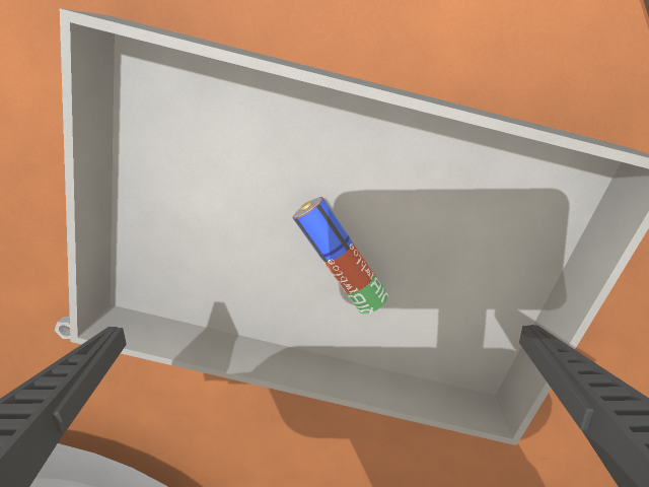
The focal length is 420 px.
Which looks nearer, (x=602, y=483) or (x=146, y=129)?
(x=146, y=129)

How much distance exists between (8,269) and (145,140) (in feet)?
0.327

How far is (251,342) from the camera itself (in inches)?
7.75

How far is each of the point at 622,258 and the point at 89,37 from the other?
0.190 meters

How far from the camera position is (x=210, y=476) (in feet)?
0.811

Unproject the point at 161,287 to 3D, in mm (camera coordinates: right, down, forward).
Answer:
(-74, 20, 192)

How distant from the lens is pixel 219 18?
0.147m

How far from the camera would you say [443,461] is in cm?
22.8

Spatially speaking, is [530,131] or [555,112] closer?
[530,131]

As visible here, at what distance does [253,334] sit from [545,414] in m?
0.149

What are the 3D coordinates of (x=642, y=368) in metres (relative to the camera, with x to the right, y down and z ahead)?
(0.146, 0.057, 0.194)

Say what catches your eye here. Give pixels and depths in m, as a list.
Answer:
- nut (63,328): 0.207 m
- battery (341,255): 0.163 m
- tray (398,182): 0.163 m

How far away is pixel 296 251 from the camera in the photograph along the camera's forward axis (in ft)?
0.587

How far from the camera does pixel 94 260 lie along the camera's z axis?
0.570ft

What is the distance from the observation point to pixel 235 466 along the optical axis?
242mm

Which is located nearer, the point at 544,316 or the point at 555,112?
the point at 555,112

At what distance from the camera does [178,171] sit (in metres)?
0.168

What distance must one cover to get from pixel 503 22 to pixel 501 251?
0.274 feet
